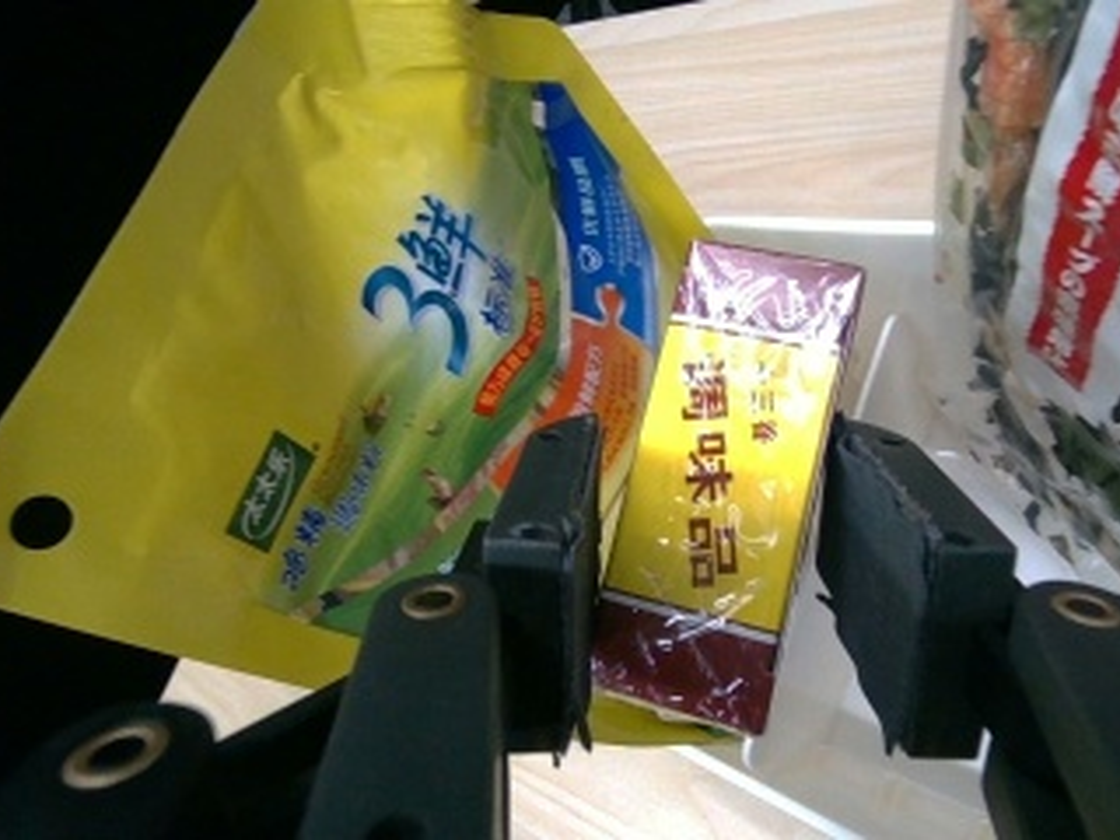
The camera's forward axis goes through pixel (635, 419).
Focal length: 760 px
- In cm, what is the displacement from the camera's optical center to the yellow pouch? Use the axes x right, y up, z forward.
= (-4.8, 1.5, 12.8)
